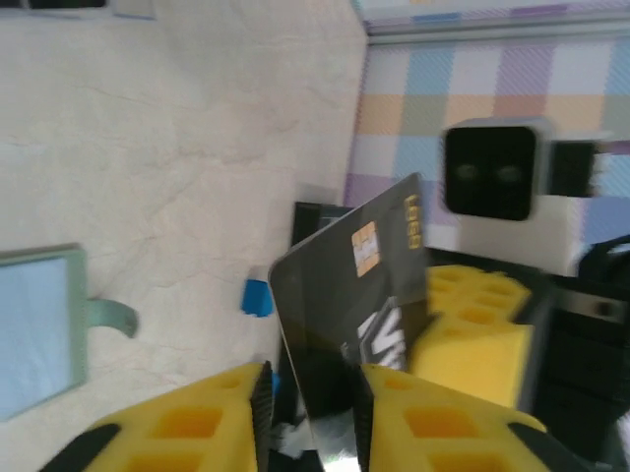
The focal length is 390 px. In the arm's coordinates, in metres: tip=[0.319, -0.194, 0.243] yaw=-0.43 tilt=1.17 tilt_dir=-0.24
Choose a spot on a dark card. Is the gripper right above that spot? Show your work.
Dark card: pixel (354, 296)
Going straight down, the gripper lands at: (312, 383)
Offset right in the picture ≈ 0.012 m
Offset up in the picture ≈ 0.019 m
Picture right, in the arm's axes = (cos(yaw), sin(yaw)) = (cos(-0.43), sin(-0.43)) = (0.909, -0.417)
Picture up, in the arm's axes = (-sin(yaw), cos(yaw)) = (0.417, 0.909)
Move = offset right · picture right + offset up · picture up = 0.012 · (0.909, -0.417) + 0.019 · (0.417, 0.909) = (0.019, 0.012) m
Target = tip + move = (0.319, -0.194) + (0.019, 0.012) = (0.338, -0.182) m
Distance to move = √(0.019² + 0.012²) = 0.022 m
Lined up (within 0.02 m)? 0.022 ≥ 0.02, so no
